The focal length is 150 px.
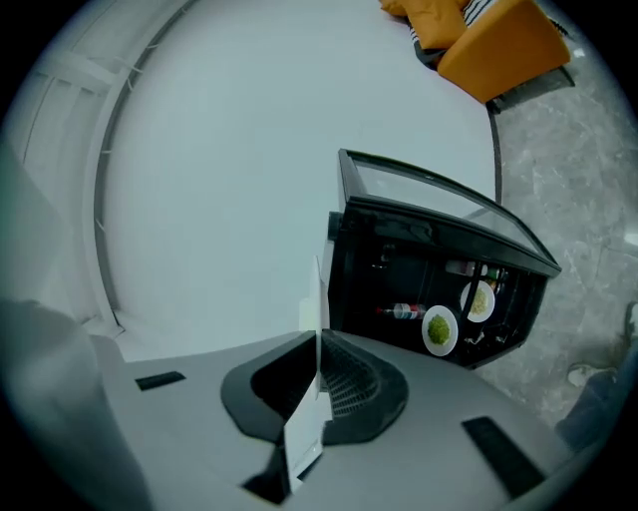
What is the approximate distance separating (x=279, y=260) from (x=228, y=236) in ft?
0.770

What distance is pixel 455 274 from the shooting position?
0.526m

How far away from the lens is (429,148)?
455 mm

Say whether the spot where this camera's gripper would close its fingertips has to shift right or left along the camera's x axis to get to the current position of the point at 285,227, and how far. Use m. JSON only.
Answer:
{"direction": "left", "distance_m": 0.120}

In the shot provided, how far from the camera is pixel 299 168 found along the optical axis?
0.492m

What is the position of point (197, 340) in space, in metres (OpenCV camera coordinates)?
(-0.706, 0.485, 0.661)

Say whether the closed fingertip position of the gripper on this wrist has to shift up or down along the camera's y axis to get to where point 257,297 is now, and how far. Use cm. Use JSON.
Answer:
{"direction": "down", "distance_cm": 12.1}

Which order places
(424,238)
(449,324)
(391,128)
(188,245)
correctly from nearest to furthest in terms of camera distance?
(424,238), (449,324), (391,128), (188,245)

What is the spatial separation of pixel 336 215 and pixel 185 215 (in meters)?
0.728

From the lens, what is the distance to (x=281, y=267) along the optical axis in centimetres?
57.0

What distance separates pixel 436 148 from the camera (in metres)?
0.452

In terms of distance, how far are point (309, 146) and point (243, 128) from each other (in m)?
0.286

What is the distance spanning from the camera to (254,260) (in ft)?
1.862

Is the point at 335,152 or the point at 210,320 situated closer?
the point at 335,152

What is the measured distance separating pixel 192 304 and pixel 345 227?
33.89 inches

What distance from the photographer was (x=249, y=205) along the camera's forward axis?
0.522 metres

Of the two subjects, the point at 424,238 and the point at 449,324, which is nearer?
the point at 424,238

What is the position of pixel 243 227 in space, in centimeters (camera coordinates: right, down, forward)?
(-29.6, -11.5, 54.0)

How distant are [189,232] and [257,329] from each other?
54.4 centimetres

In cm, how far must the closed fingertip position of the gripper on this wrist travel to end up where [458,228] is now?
22.2

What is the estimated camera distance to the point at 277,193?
512 millimetres

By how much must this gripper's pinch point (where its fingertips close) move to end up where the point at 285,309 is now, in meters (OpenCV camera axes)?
(-0.140, 0.172, 0.503)

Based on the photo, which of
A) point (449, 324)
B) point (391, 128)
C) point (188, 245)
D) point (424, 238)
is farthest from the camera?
point (188, 245)

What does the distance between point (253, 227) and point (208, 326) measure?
589 millimetres

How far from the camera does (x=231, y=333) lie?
0.644 metres

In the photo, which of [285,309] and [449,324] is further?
[285,309]

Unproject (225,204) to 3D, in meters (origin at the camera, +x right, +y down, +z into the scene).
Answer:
(-0.373, -0.208, 0.521)
